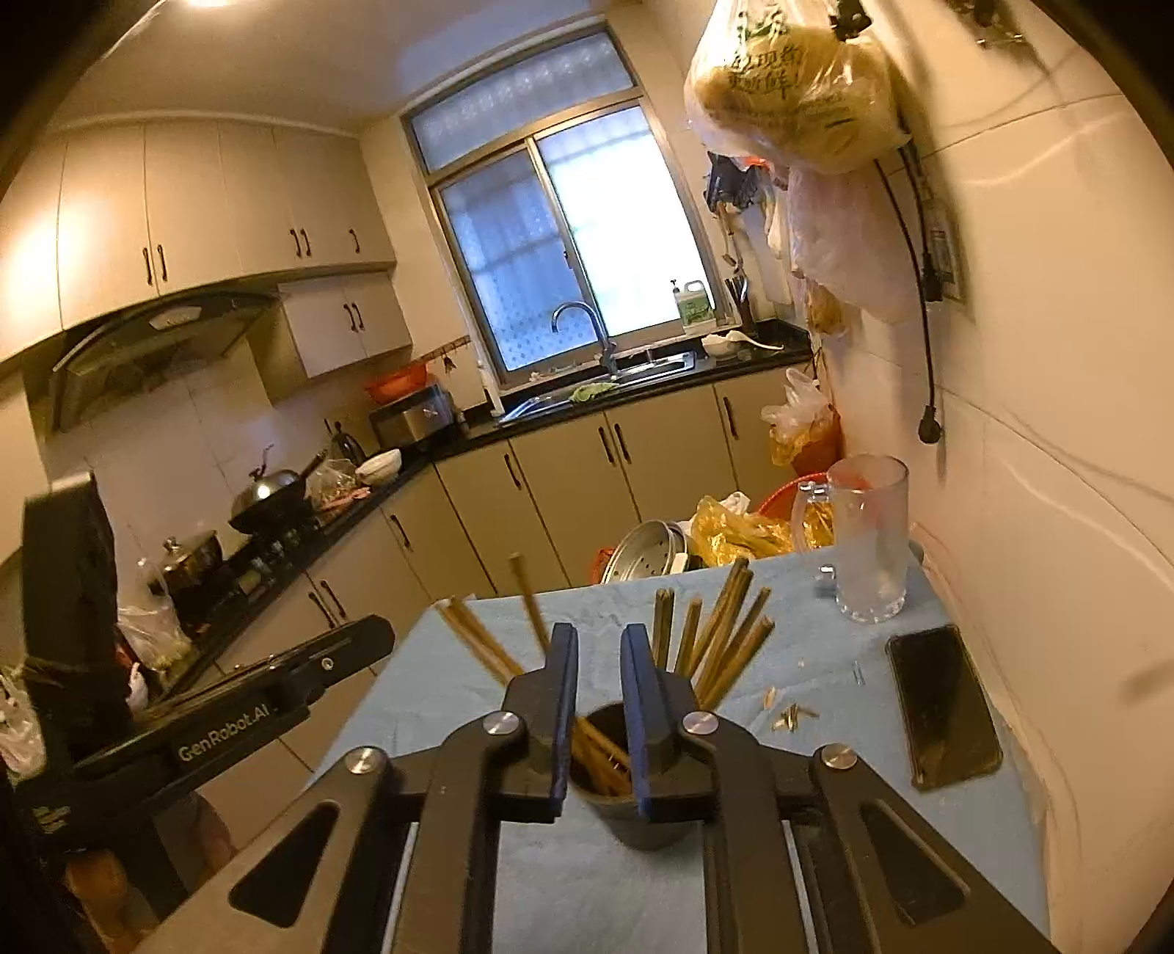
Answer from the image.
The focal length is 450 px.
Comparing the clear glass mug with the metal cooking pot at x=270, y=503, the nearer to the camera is the clear glass mug.
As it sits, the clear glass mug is 0.147 m tall.
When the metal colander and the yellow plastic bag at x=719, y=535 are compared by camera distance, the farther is the metal colander.
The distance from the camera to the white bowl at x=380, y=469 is 1.446 m.
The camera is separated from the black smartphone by 0.234 m.
